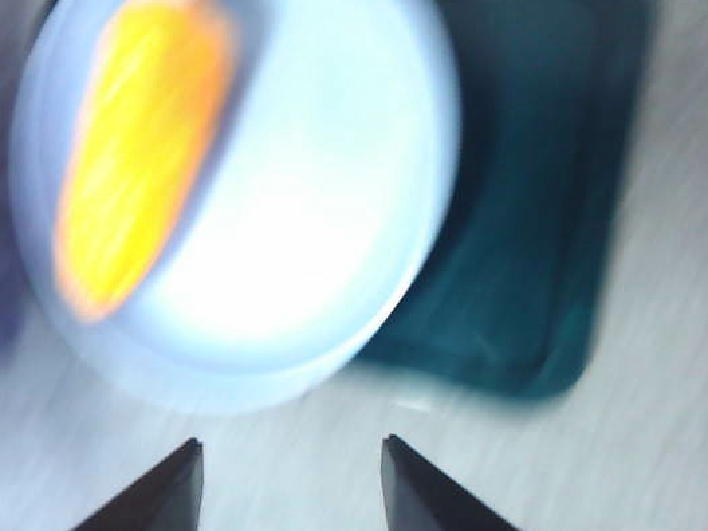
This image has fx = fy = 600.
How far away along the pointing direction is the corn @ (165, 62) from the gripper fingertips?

roughly 134 millimeters

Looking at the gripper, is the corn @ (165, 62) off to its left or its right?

left

